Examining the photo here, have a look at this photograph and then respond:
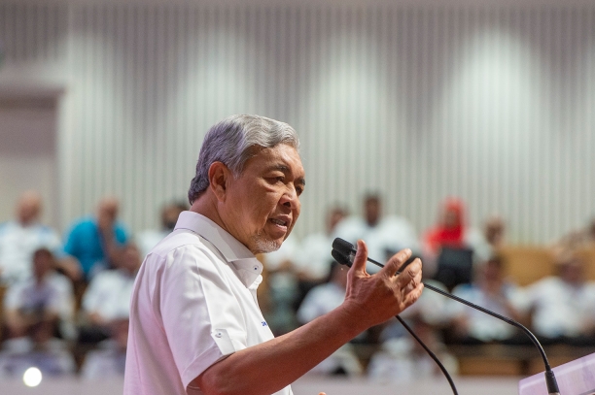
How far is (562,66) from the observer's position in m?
17.8

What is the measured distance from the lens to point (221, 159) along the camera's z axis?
10.9 feet

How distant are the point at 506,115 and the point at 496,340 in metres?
6.48

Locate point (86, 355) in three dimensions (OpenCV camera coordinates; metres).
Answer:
(-1.18, 0.89, 11.06)

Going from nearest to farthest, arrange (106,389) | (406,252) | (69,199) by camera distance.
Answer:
1. (406,252)
2. (106,389)
3. (69,199)

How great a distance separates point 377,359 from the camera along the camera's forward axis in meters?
11.0

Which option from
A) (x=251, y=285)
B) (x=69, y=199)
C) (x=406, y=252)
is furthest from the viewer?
(x=69, y=199)

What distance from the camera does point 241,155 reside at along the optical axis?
10.7 ft

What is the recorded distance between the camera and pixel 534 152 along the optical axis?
17.7 metres

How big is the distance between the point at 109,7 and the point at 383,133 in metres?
2.72

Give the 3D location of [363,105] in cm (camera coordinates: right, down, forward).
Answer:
(59, -83, 1789)

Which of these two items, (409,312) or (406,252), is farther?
(409,312)

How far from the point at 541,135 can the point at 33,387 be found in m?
7.73

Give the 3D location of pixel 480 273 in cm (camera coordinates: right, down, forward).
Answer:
(120, 50, 1295)

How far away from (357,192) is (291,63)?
1.33 meters

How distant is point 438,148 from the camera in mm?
17831

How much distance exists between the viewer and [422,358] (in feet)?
36.0

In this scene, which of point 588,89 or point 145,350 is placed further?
point 588,89

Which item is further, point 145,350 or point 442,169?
point 442,169

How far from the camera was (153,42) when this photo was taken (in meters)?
17.9

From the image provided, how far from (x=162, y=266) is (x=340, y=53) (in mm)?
14941

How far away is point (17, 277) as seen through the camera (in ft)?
46.6

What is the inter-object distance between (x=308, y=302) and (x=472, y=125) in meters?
5.55
